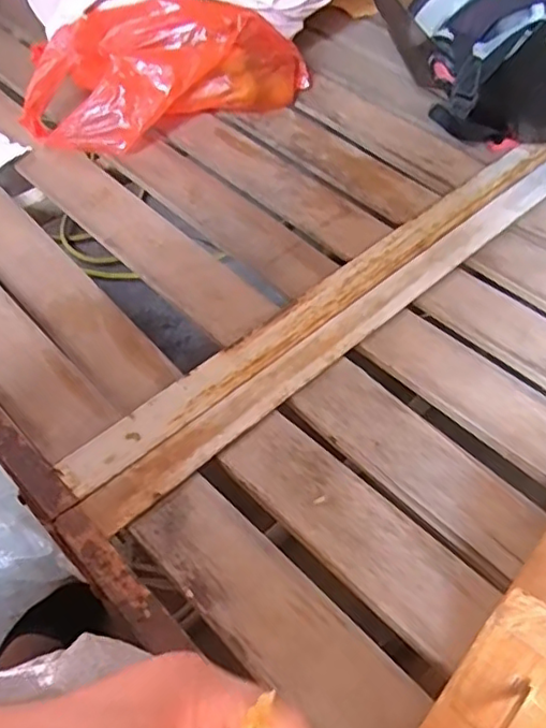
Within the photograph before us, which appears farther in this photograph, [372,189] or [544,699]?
[372,189]

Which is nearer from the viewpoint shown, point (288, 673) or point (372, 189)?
point (288, 673)

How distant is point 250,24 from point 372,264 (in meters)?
0.29

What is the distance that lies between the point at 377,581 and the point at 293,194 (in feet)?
1.24

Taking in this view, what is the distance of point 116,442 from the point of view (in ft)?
1.42

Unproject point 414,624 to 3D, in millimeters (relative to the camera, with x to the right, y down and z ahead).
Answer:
(80, 147, 361)

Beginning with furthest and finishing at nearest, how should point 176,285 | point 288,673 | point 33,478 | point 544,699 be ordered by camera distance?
point 176,285, point 33,478, point 288,673, point 544,699

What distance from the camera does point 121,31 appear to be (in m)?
0.65

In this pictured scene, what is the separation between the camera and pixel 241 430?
0.44 m

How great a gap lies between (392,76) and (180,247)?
0.37 meters

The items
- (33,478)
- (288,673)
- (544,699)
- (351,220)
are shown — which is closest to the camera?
(544,699)

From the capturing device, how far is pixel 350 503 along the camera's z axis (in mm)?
407

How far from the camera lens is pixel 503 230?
1.920ft

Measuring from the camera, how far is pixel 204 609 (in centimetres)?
36.4

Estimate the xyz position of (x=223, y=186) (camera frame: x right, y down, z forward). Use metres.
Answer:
(-0.048, -0.173, 0.619)

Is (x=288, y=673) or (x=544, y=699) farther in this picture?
(x=288, y=673)

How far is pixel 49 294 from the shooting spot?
515 mm

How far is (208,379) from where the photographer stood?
0.47 m

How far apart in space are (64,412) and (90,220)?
0.641ft

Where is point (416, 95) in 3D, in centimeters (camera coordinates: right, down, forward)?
(16.0, -30.0, 71.3)

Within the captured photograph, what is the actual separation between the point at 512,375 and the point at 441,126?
33.3 centimetres

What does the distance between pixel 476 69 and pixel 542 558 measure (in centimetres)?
42.8

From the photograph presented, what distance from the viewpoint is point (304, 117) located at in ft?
2.27
